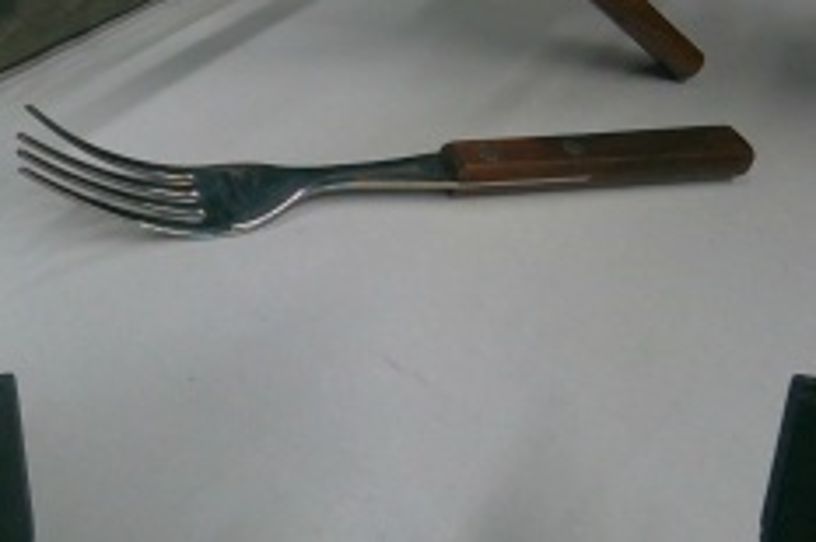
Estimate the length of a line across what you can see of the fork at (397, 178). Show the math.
Real span ≈ 16.0 cm
Endpoints: (21, 167), (620, 185)
Apparent span = √((620 - 21)² + (185 - 167)²) = 599 px
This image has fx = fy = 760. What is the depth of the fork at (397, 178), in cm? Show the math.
Depth = focal length × real span / apparent span = 760 × 16.0 / 599 = 20.3 cm
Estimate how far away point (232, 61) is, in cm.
22.4
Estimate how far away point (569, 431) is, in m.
0.160
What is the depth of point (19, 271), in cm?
16.2
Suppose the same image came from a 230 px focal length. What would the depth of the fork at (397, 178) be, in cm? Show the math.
Depth = focal length × real span / apparent span = 230 × 16.0 / 599 = 6.1 cm
